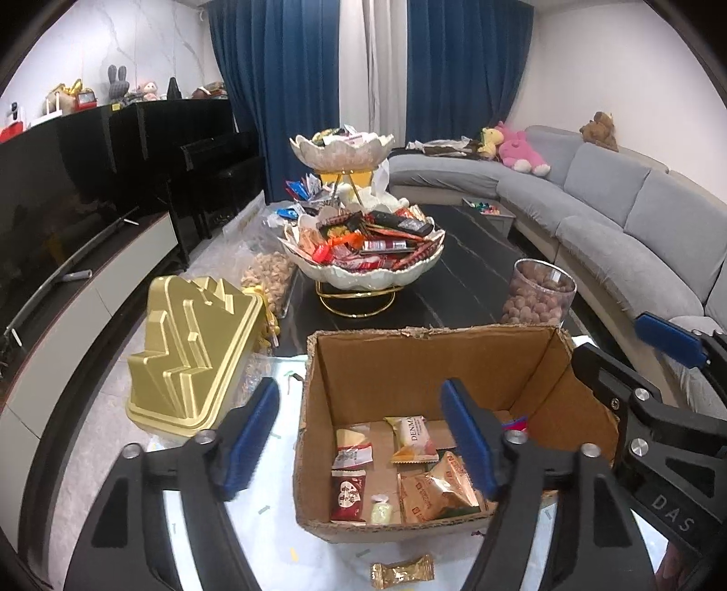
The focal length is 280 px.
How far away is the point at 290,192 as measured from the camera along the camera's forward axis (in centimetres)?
79.6

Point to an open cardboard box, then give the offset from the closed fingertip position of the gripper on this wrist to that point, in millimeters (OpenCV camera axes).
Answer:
(409,359), offset (42, 9, 106)

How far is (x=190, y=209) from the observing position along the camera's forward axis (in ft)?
5.046

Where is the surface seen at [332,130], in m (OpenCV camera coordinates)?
(-0.053, -0.344, 0.460)

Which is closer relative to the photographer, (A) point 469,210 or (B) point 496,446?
(B) point 496,446

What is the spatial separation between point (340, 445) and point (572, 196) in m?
2.074

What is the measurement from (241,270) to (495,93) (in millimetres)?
2753

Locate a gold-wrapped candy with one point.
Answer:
[402,571]

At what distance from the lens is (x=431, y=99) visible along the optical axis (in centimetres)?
191.9

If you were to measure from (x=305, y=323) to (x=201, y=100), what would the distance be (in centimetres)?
221.0

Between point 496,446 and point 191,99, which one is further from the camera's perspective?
point 191,99

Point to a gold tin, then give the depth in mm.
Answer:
[195, 359], 231 mm

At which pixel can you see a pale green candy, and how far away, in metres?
(380,514), 0.212 metres

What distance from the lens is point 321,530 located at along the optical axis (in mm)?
115

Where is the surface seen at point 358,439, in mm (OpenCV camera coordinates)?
(-2, 140, 277)

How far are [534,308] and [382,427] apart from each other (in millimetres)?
238

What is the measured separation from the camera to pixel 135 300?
1.029 meters

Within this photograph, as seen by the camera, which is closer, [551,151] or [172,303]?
[172,303]

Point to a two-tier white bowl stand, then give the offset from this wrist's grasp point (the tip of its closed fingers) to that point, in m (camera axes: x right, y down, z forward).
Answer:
(363,268), offset (0.005, -0.094, 0.286)

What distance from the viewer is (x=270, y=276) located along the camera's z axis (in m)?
0.538

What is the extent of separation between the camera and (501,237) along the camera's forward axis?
0.741 meters

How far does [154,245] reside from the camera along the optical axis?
3.725ft
